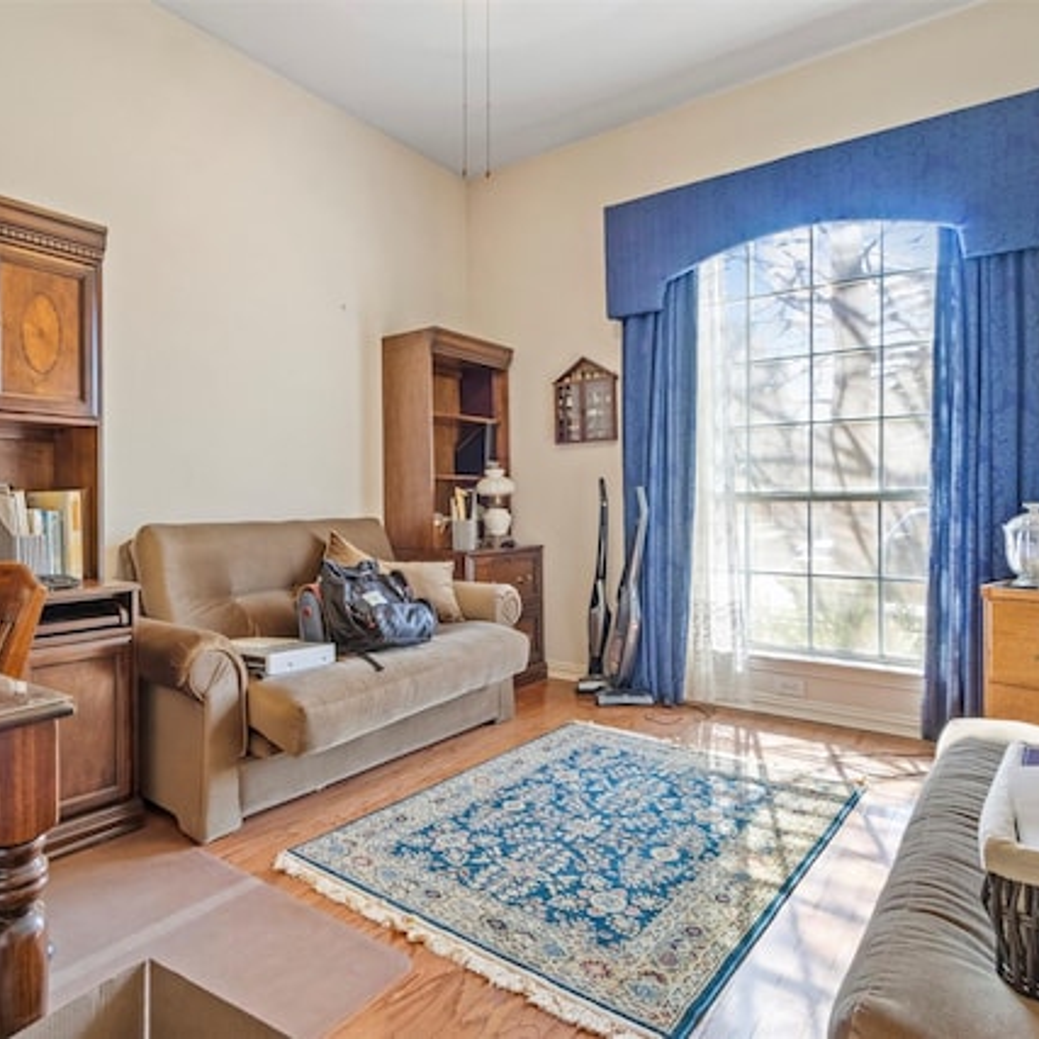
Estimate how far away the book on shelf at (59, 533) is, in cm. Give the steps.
Edge pixels: (57, 489), (58, 574)
Physical span ~ 30.3 cm
Span in the image = sqrt((58 - 57)**2 + (574 - 489)**2) = 85 px
Focal length ~ 720 px
Depth = focal length * physical span / span in the image = 720 * 30.3 / 85 = 256.7 cm
